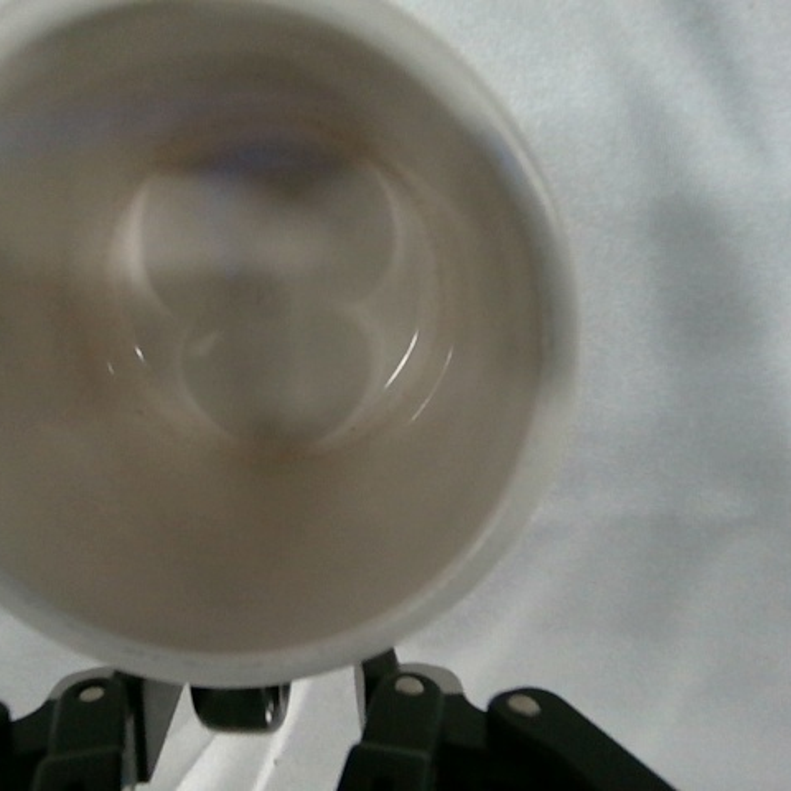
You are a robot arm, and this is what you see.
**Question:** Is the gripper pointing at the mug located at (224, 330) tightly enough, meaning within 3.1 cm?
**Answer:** No.

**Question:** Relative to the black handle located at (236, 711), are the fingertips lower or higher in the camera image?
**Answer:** Higher.

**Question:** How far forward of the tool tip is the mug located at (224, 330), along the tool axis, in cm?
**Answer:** 0.6 cm.

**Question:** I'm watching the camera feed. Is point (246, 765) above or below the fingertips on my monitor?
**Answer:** Below.

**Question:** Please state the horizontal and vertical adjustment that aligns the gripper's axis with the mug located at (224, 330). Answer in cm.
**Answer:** 1.0 cm left / 7.7 cm up.

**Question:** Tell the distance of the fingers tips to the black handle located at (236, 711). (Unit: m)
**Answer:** 0.035 m.

